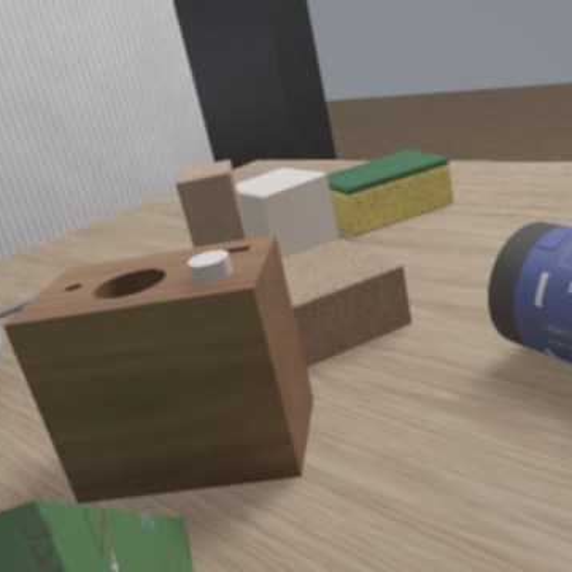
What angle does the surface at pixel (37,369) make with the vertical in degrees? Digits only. 0
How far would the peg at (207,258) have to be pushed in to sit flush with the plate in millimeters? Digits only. 7
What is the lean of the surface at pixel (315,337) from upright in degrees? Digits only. 0
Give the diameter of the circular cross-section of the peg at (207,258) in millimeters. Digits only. 14
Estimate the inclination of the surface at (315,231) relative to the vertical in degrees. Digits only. 0
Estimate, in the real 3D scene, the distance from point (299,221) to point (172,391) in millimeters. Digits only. 243
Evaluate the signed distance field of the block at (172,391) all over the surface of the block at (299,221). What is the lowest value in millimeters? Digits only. 171
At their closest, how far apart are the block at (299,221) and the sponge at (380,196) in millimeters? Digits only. 15
